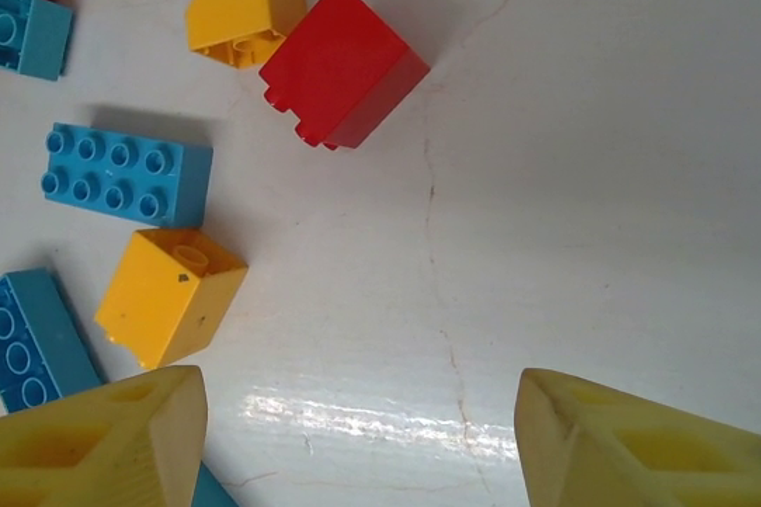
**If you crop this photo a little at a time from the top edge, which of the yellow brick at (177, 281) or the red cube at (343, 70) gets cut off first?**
the red cube

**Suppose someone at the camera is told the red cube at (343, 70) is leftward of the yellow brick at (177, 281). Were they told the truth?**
no

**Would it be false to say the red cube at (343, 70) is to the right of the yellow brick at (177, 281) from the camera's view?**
no

